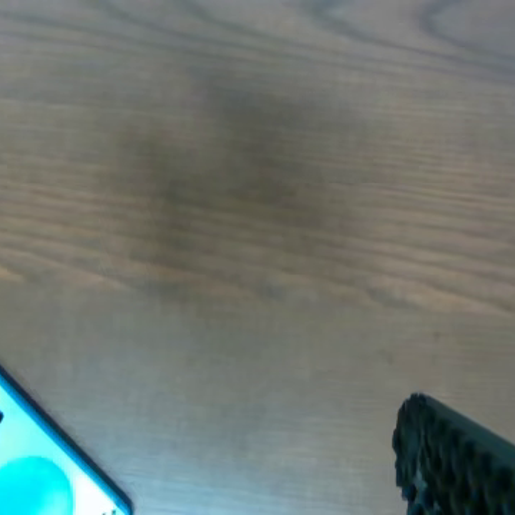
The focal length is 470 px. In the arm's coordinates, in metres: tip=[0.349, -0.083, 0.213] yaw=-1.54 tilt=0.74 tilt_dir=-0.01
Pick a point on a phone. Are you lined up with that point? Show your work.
Phone: at (42, 479)
Spot straight below the gripper: (178, 400)
Gap right in the image ≈ -0.084 m
Gap up in the image ≈ -0.047 m
Image right, in the arm's axes = (cos(yaw), sin(yaw)) = (cos(-1.54), sin(-1.54)) = (0.031, -1.000)
Image up, in the arm's axes = (-sin(yaw), cos(yaw)) = (1.000, 0.031)
Move = gap right · image right + gap up · image up = -0.084 · (0.031, -1.000) + (-0.047) · (1.000, 0.031) = (-0.050, 0.083) m
New position = tip + move = (0.349, -0.083) + (-0.050, 0.083) = (0.299, 0.000) m
Distance to move = √((-0.050)² + 0.083²) = 0.097 m
Lined up (within 0.02 m)? 0.097 ≥ 0.02, so no
